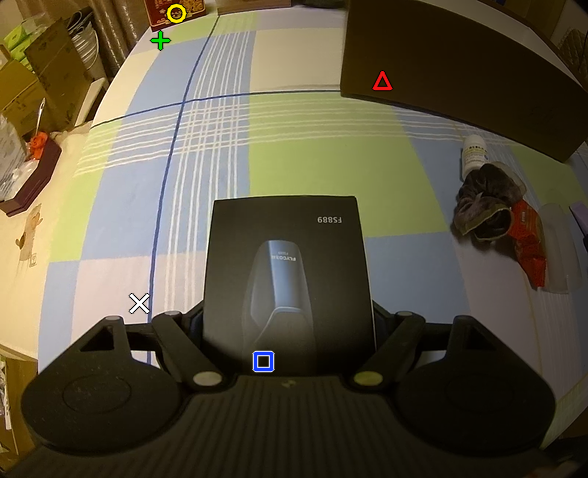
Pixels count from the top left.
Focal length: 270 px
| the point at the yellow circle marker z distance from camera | 33.8 cm |
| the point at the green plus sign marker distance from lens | 33.4 cm |
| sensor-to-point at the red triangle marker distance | 22.8 cm |
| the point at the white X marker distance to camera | 16.6 cm |
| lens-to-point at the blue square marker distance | 10.0 cm |
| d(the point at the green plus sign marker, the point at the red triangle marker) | 36.7 cm |
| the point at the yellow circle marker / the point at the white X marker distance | 48.4 cm |
